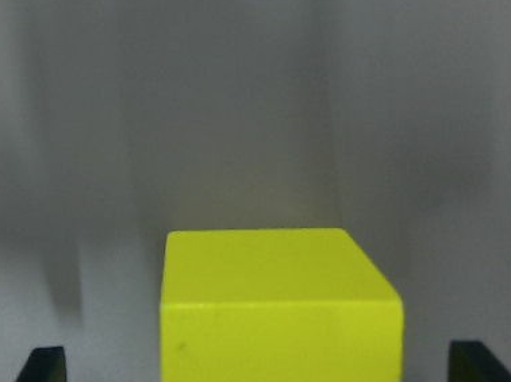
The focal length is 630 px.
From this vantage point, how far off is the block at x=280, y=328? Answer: about 12.8 cm
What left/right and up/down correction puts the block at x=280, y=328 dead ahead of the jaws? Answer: right 0.3 cm, up 2.1 cm
